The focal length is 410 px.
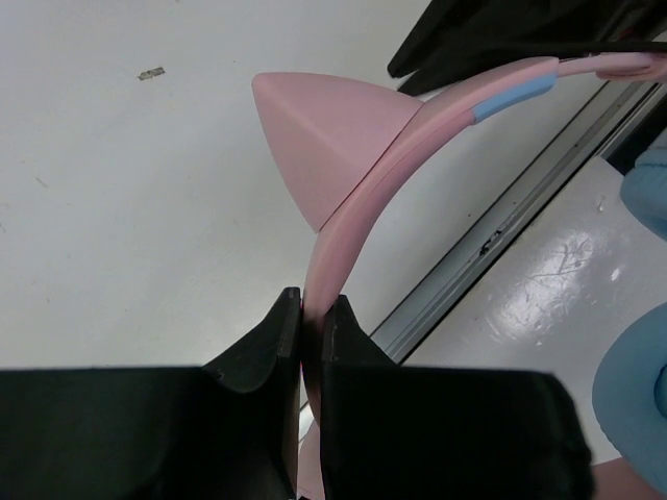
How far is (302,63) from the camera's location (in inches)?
18.35

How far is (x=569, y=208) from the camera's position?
0.43 m

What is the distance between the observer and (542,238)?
423mm

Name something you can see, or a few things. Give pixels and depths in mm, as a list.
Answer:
- cat ear (334, 136): 115 mm

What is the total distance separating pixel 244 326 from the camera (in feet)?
1.38

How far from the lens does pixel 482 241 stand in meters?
0.43

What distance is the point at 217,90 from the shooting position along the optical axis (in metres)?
0.46

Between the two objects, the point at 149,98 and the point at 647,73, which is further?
the point at 149,98

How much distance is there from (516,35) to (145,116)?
0.43 m

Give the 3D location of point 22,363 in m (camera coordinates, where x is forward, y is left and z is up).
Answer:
(0.422, 0.324, -0.114)

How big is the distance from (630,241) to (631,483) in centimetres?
33.5

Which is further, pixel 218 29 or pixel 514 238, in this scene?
pixel 218 29

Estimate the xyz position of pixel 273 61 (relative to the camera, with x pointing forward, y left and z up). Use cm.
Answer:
(46.8, 6.9, 22.0)

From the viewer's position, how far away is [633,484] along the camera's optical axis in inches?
6.39

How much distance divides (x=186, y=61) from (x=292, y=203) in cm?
21.3

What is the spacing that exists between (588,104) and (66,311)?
61.2 centimetres

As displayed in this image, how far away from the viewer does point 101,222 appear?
0.44 metres

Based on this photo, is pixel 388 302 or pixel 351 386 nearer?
pixel 351 386
